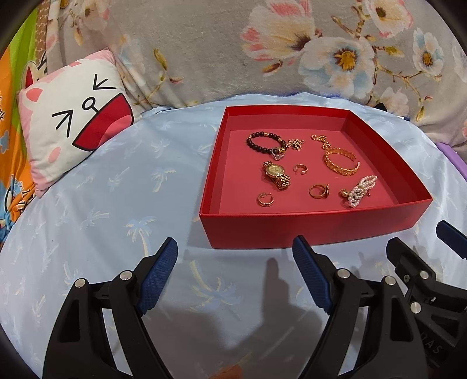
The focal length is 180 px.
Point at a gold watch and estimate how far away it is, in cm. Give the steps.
Pixel: (276, 175)
Opposite edges: (270, 180), (283, 167)
Size in pixels = sqrt((283 - 270)^2 + (180 - 167)^2) = 18 px
Physical size ≈ 2.2 cm
Depth = focal length * physical size / size in pixels = 180 * 2.2 / 18 = 22.0 cm
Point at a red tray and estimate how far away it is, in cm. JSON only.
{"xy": [317, 230], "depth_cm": 12.6}
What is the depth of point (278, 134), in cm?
29.8
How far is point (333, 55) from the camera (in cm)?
29.6
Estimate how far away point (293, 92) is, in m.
0.410
